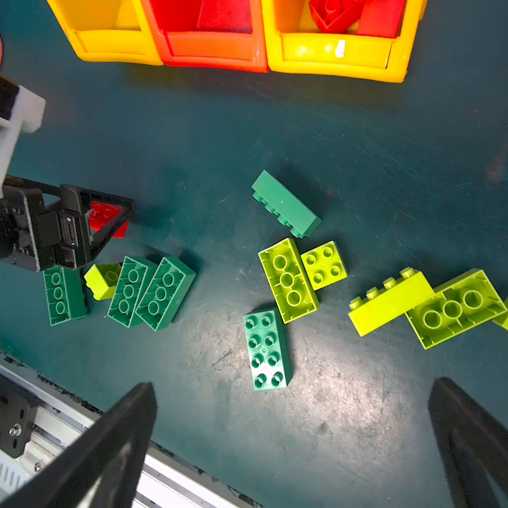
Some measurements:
[request] Horizontally speaking, is the yellow bin seen at x=303, y=50 right of the tool tip?
[reply] yes
[request] How far should I advance the hand so its fingertips are level with the yellow bin seen at x=303, y=50?
[reply] 22.3 centimeters
[request] In the wrist camera image, does the gripper need to move up or down to point straight at the yellow bin seen at x=303, y=50?
[reply] up
